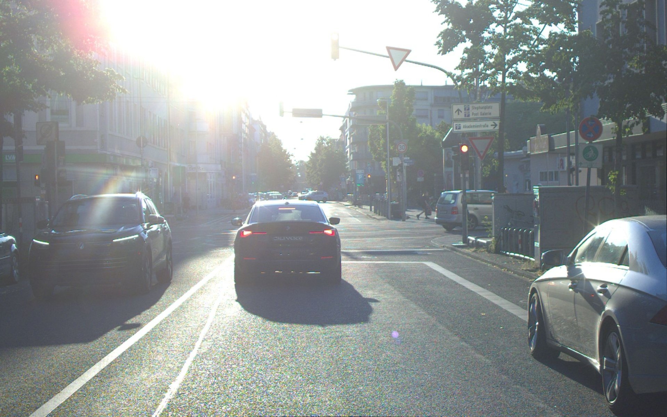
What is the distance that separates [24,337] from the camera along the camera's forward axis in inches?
527

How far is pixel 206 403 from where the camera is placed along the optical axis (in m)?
8.57

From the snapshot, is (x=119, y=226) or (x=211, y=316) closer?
(x=211, y=316)

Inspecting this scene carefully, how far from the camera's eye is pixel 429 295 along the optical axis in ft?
59.7

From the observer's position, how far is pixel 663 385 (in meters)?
7.61

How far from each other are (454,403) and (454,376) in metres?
1.45

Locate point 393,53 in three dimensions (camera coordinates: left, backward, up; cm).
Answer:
(-191, -3676, 462)

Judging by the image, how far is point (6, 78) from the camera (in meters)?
26.0

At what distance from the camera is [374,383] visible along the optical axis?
966cm

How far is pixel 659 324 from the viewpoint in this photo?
775 centimetres

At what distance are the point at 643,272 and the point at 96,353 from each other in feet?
18.3

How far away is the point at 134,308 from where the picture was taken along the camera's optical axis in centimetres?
1651

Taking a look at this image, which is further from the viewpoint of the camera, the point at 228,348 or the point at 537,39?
the point at 537,39

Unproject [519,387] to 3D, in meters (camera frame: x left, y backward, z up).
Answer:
(-1.55, -9.78, -1.49)

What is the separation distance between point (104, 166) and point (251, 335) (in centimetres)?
4629

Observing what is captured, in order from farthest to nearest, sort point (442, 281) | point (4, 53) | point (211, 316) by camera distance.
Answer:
point (4, 53), point (442, 281), point (211, 316)

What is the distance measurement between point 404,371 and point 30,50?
1726cm

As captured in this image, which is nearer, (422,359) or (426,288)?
(422,359)

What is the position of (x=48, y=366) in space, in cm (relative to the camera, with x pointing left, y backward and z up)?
(257, -1085, -146)

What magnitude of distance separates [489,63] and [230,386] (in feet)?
73.0

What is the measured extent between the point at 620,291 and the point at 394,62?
94.7 feet

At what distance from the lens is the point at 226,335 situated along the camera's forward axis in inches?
507

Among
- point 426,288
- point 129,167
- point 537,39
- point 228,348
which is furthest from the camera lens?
point 129,167
